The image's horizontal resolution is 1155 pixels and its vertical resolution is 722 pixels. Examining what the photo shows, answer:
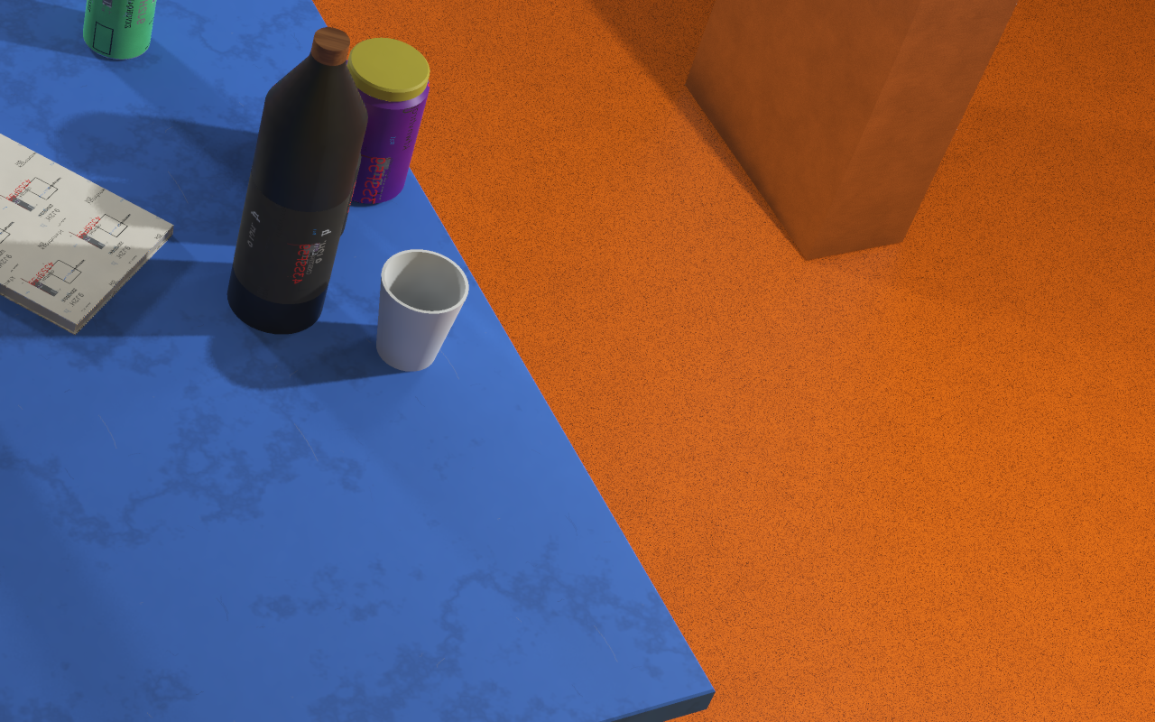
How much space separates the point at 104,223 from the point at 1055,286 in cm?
183.9

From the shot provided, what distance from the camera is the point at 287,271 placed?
2.066 meters

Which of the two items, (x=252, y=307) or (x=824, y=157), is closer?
(x=252, y=307)

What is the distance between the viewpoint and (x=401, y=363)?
212.3 cm

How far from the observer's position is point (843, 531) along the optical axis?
3126 millimetres

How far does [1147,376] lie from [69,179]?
1.866m

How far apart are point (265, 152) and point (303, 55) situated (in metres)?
0.426

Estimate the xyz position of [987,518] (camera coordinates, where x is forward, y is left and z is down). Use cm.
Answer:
(320.8, -55.9, 21.4)

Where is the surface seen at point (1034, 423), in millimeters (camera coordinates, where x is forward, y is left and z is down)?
(3358, -652, 89)

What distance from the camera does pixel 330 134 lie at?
1.961 meters

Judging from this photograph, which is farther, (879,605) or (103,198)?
(879,605)

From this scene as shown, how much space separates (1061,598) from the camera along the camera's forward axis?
3140mm

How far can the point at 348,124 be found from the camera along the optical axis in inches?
77.48

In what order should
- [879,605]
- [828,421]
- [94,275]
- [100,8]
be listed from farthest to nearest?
1. [828,421]
2. [879,605]
3. [100,8]
4. [94,275]

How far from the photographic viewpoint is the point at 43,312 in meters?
2.068

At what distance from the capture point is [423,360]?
2.125 m

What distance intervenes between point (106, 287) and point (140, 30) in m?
0.330
